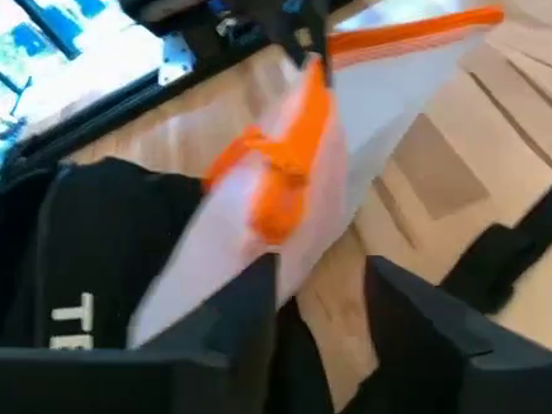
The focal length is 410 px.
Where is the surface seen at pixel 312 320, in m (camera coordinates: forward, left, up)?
(0.306, -0.027, -0.084)

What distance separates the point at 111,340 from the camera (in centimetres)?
30.2

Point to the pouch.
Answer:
[295, 187]

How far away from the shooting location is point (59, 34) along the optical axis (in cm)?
304.5

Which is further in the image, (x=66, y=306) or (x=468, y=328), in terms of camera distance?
(x=66, y=306)

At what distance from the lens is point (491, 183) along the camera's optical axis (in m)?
0.31

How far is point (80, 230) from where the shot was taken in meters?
0.33

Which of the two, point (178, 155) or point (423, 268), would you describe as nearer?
point (423, 268)

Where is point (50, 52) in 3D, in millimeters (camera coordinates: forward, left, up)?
(3103, 1705, 1164)

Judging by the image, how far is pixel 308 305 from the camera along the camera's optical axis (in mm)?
314

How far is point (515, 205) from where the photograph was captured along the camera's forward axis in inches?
11.44

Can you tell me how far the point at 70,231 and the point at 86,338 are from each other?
8.5cm

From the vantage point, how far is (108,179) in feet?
1.14

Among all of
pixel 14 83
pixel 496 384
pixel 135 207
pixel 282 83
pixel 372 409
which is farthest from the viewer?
pixel 14 83

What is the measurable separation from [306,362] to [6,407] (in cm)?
25.9

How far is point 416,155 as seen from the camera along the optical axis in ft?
1.17

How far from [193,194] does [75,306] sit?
0.12 meters

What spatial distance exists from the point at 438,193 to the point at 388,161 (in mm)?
59
